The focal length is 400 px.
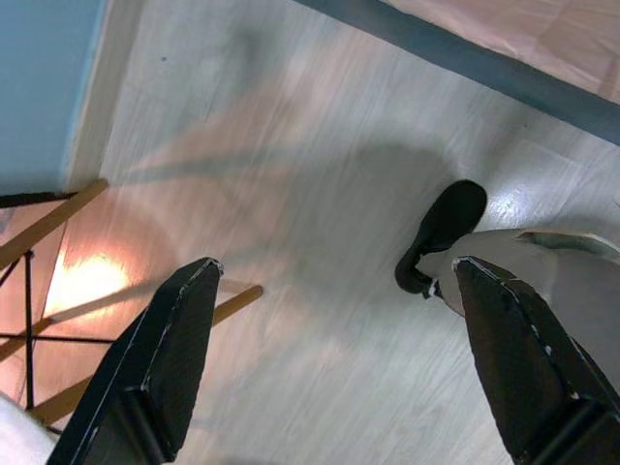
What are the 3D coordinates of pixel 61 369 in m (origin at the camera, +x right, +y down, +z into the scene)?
(-0.548, 0.300, 0.855)

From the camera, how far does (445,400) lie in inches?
27.07

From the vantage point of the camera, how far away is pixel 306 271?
689 mm

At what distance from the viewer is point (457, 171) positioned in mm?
614

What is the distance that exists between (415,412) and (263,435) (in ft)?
0.983

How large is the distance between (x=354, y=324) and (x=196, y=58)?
0.525m

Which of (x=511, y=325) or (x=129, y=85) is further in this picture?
(x=129, y=85)

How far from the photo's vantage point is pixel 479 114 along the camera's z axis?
1.941 feet

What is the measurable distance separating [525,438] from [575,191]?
0.634 meters

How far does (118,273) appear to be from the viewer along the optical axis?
0.774m

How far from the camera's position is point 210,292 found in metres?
0.104

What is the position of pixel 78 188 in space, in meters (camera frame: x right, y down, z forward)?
(-0.421, -0.079, 0.707)

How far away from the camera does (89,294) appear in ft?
2.621

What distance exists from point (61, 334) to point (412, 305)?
2.408 feet

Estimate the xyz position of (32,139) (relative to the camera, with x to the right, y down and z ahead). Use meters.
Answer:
(-0.419, -0.140, 0.586)

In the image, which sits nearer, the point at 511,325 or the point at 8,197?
the point at 511,325

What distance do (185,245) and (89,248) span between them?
211 mm

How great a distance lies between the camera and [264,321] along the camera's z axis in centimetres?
72.4

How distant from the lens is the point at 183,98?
674 mm

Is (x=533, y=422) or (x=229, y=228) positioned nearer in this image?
(x=533, y=422)

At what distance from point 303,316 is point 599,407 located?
25.77 inches
